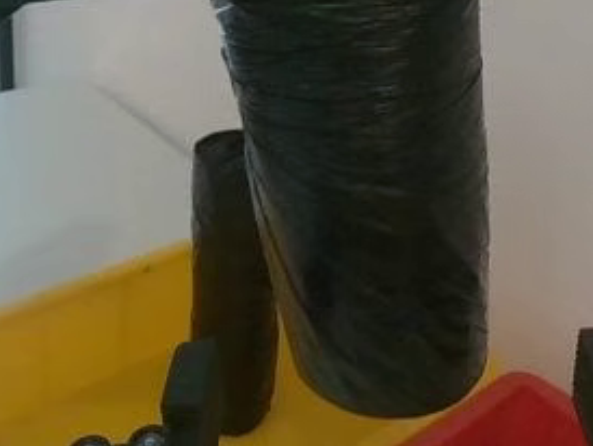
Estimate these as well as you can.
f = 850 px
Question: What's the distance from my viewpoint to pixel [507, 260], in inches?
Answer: Looks like 20.1 in.

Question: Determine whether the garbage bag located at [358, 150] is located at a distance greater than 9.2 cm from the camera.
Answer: Yes

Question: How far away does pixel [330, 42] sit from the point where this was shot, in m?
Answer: 0.139 m, roughly.

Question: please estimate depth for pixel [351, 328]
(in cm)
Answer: 17.2 cm or so.

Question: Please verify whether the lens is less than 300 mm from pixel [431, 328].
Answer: Yes

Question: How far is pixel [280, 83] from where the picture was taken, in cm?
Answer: Approximately 14.7 cm.

